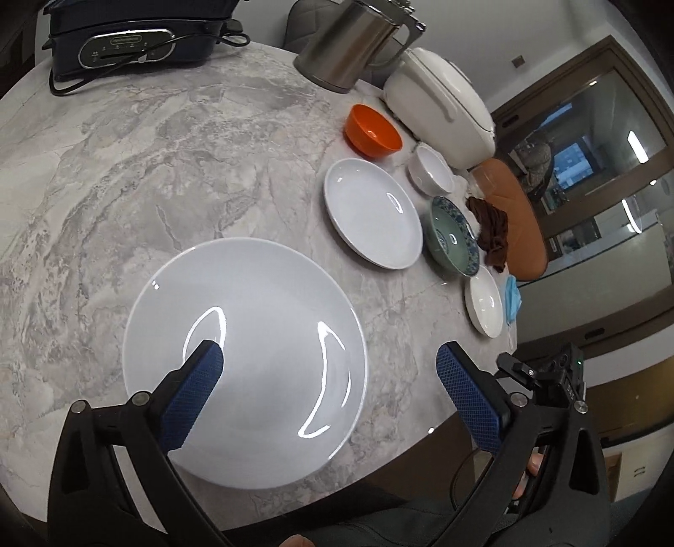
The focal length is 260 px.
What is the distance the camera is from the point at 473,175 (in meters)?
0.644

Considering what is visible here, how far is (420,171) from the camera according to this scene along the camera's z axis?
43.5 cm

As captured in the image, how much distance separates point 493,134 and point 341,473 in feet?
2.337

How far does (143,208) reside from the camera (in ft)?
0.659

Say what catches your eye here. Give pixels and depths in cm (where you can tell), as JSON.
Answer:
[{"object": "dark blue electric grill", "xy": [130, 38]}, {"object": "blue face mask", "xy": [511, 298], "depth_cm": 56.0}, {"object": "orange bowl", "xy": [373, 132]}, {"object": "large white plate", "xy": [244, 361], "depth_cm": 21.3}, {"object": "steel kettle", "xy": [349, 42]}, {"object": "small white bowl", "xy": [431, 168]}]

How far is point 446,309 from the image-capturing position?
0.400m

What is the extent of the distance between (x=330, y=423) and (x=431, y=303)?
0.245 meters

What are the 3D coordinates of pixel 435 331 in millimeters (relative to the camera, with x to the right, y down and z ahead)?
(161, 92, 365)

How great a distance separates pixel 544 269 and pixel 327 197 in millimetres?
831

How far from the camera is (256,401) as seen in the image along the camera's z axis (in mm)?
205

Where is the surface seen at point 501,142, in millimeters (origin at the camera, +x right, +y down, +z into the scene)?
(1151, -860, 1319)

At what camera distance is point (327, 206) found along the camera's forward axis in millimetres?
309

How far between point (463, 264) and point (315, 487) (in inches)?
16.28

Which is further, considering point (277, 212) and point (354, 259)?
point (354, 259)

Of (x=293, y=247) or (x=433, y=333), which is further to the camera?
(x=433, y=333)

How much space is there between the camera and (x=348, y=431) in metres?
0.216

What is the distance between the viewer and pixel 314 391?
9.34 inches

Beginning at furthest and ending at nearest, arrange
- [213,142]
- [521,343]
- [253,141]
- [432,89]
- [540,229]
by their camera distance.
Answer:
[521,343] → [540,229] → [432,89] → [253,141] → [213,142]
